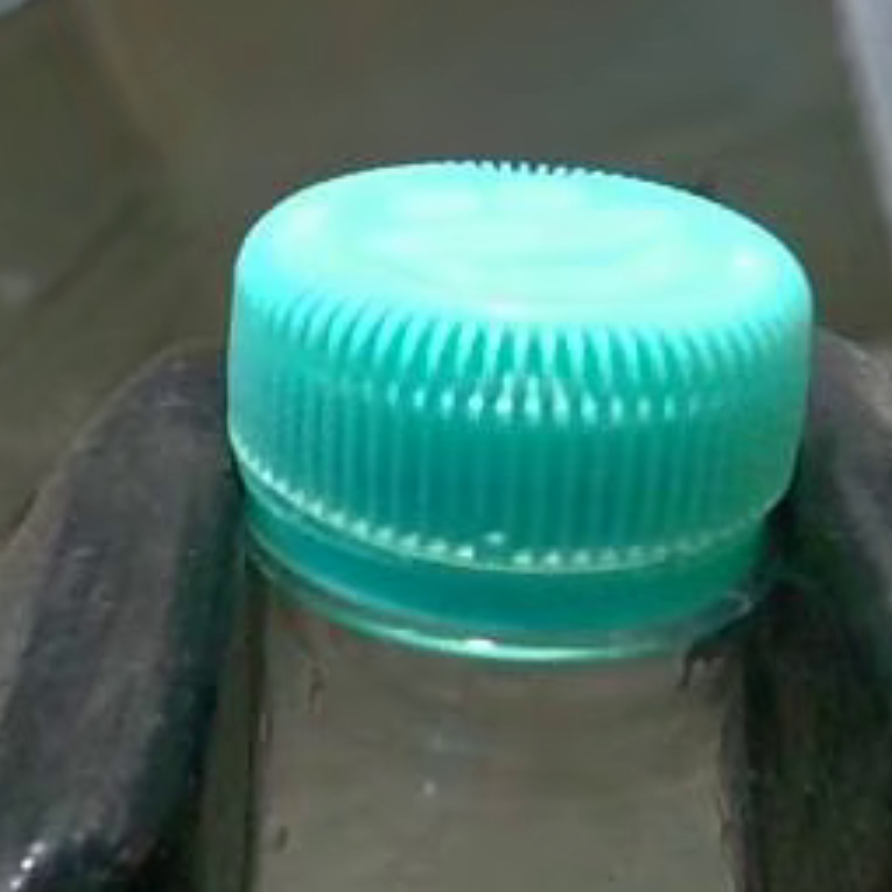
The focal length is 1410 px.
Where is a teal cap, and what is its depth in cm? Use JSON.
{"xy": [519, 379], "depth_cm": 6.4}
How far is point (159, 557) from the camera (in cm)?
6.7
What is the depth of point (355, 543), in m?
0.068
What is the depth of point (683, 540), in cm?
6.7
